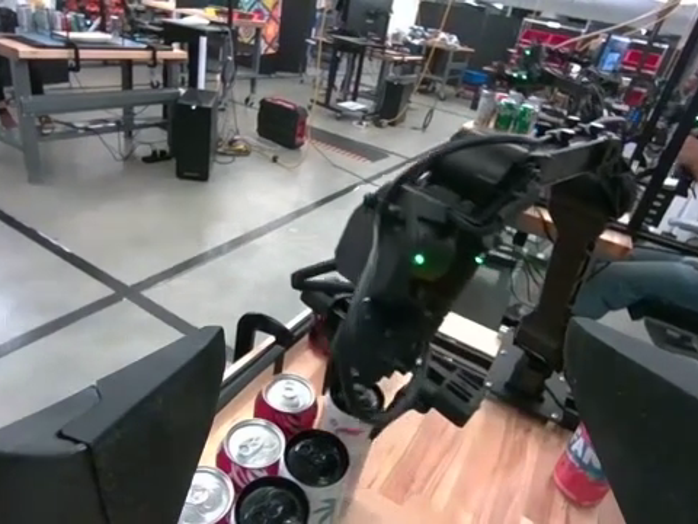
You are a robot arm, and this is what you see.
From the jaws, how far left or right is the tall can at 250,453? (in cm) Left 8.8 cm
In gripper-forward terms, how far away is the black-topped can at 314,460 from the tips? (in cm) 20.4 cm
From the fingertips, how far forward (along the gripper axis) is the tall can at 250,453? (in cm) 23.3 cm
How long is a straight line from the fingertips to the silver can at 205,486? (in cm) 33.0 cm
Operator question: how far should I jog the arm left/right and up/down to center on the black-topped can at 314,460? (in cm) Left 3.0 cm and down 22.0 cm
How far do you have to raise or lower the gripper, in its own frame, to point straight at the tall can at 250,453? (in cm) Down 23.8 cm
